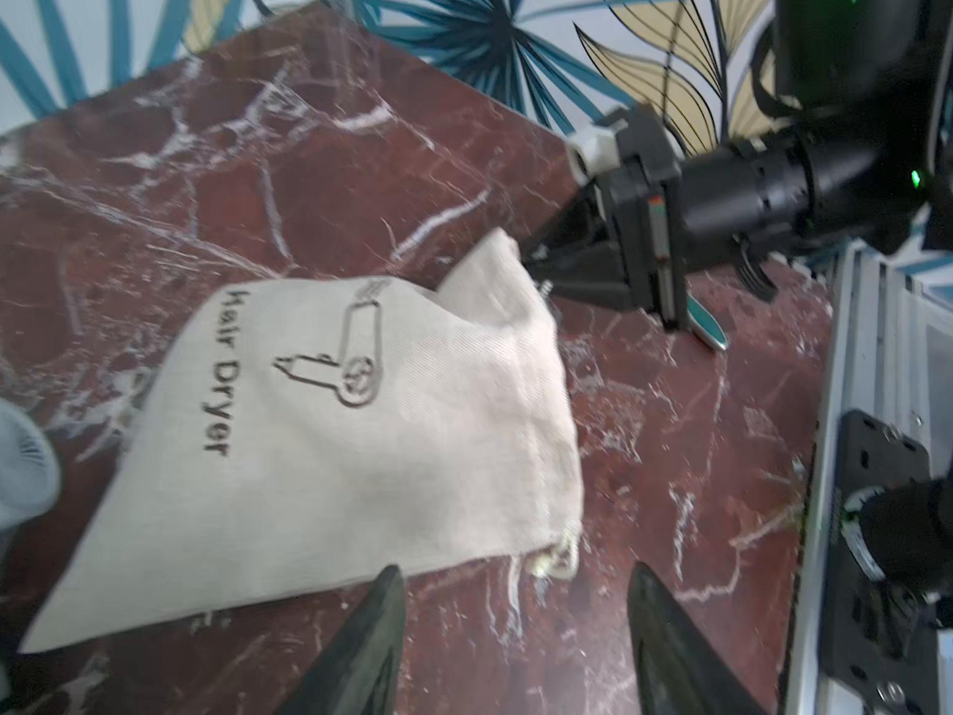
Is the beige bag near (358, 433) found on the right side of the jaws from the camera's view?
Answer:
nope
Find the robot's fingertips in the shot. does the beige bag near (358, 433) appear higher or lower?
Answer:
In the shot, the beige bag near (358, 433) appears higher than the robot's fingertips.
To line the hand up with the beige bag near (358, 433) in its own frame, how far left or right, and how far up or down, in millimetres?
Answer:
Go 75 millimetres to the left and 37 millimetres down.
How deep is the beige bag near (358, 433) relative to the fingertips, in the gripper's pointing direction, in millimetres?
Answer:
Looks like 97 millimetres.
